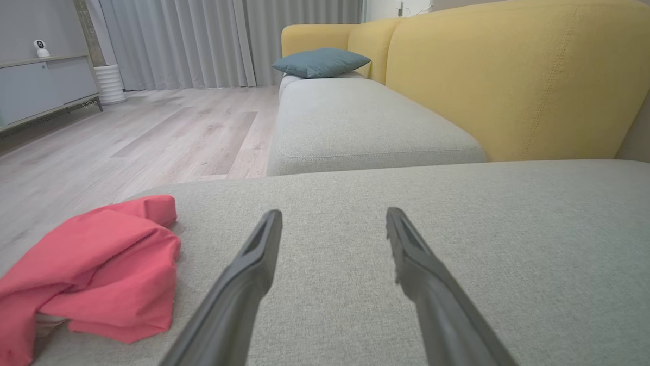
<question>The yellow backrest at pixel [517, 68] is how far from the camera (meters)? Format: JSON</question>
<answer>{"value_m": 0.611}</answer>
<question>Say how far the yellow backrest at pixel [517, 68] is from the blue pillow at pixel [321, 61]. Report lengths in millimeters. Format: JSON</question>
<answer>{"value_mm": 1204}</answer>
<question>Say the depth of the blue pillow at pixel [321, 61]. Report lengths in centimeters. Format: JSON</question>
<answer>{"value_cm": 161.8}</answer>
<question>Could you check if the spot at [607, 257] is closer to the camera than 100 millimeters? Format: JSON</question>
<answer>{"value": false}</answer>
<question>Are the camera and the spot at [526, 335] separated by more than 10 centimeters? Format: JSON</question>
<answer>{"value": true}</answer>
